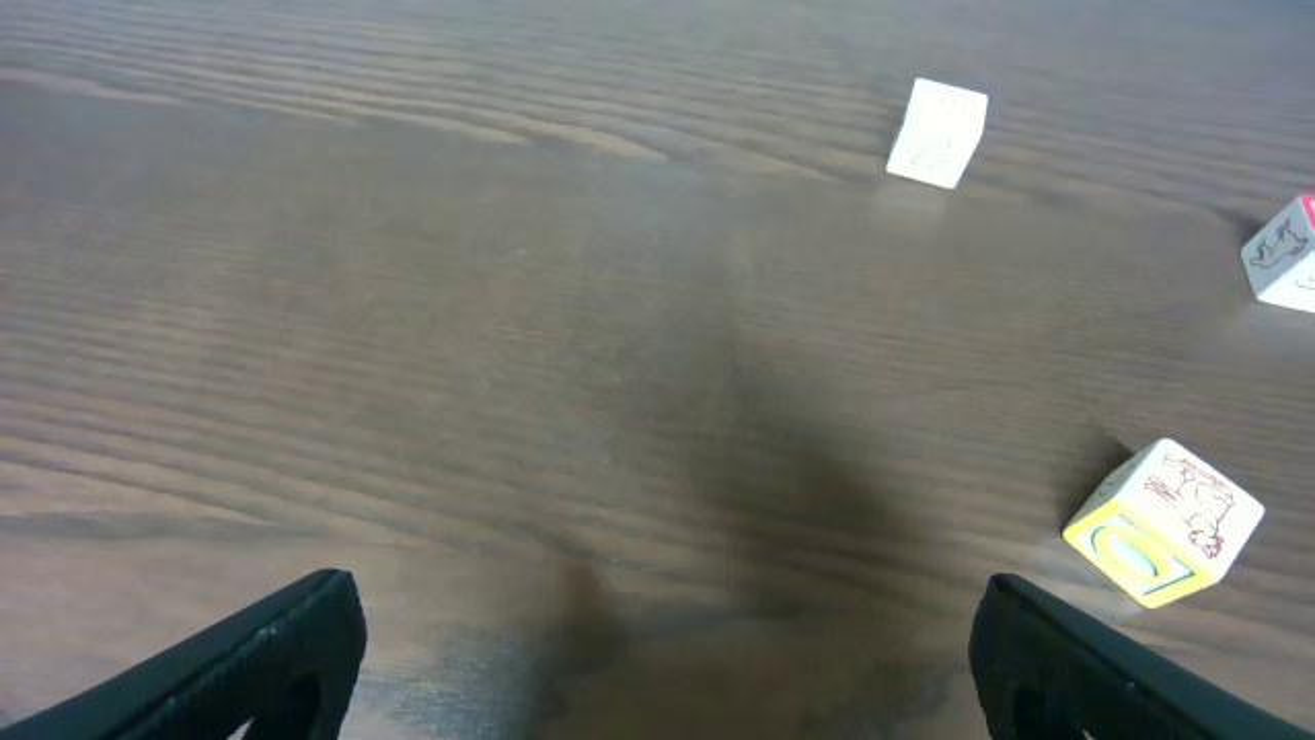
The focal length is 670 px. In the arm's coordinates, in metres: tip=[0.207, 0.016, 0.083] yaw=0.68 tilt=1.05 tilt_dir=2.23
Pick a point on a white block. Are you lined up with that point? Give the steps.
White block: at (935, 134)
Going straight down, the gripper lands at: (640, 704)
Gap right in the image ≈ 0.112 m
Gap up in the image ≈ 0.205 m
Image right, in the arm's axes = (cos(yaw), sin(yaw)) = (cos(0.68), sin(0.68)) = (0.778, 0.629)
Image up, in the arm's axes = (-sin(yaw), cos(yaw)) = (-0.629, 0.778)
Move = gap right × image right + gap up × image up = 0.112 × (0.778, 0.629) + 0.205 × (-0.629, 0.778) = (-0.042, 0.230) m
Goal = tip + move = (0.207, 0.016) + (-0.042, 0.230) = (0.165, 0.246) m
Distance to move = √((-0.042)² + 0.230²) = 0.234 m
Lined up (within 0.02 m)? 0.234 ≥ 0.02, so no
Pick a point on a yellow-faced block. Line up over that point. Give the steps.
Yellow-faced block: at (1163, 523)
Going straight down, the gripper lands at: (640, 704)
Gap right in the image ≈ 0.136 m
Gap up in the image ≈ 0.041 m
Image right, in the arm's axes = (cos(yaw), sin(yaw)) = (cos(0.68), sin(0.68)) = (0.778, 0.629)
Image up, in the arm's axes = (-sin(yaw), cos(yaw)) = (-0.629, 0.778)
Move = gap right × image right + gap up × image up = 0.136 × (0.778, 0.629) + 0.041 × (-0.629, 0.778) = (0.080, 0.117) m
Goal = tip + move = (0.207, 0.016) + (0.080, 0.117) = (0.287, 0.133) m
Distance to move = √(0.080² + 0.117²) = 0.142 m
Lined up before the move (within 0.02 m)? 0.142 ≥ 0.02, so no
